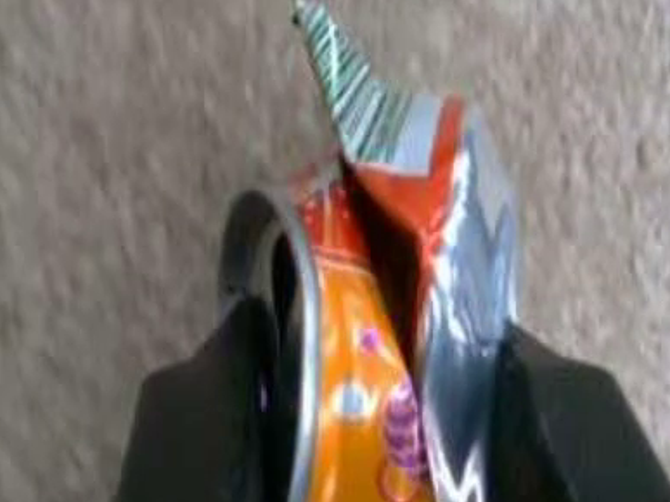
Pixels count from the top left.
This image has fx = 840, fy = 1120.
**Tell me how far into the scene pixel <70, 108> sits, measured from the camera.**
14.3 cm

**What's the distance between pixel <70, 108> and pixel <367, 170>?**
5.5 cm

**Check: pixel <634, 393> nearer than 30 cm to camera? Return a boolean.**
true

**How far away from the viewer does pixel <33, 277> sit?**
13.4 cm

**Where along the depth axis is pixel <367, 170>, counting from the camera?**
12.2 cm

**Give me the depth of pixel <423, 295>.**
11.6 cm

